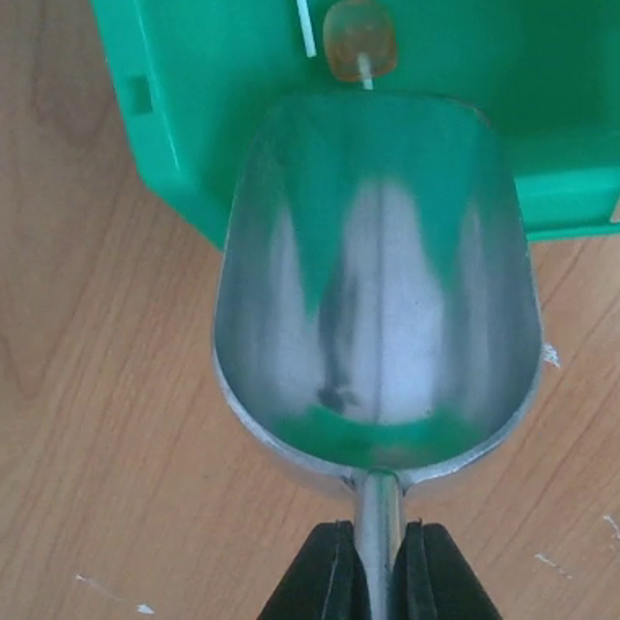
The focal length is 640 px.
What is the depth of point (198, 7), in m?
0.147
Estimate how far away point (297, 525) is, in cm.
26.5
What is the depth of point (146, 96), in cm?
12.8
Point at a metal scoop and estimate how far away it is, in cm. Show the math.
Pixel: (377, 323)
Opposite edges: (229, 404), (528, 404)
Apparent span = 528 - 229 = 299 px
Physical span ≈ 5.3 cm
Distance from the camera = focal length × physical span / apparent span = 640 × 5.3 / 299 = 11.3 cm
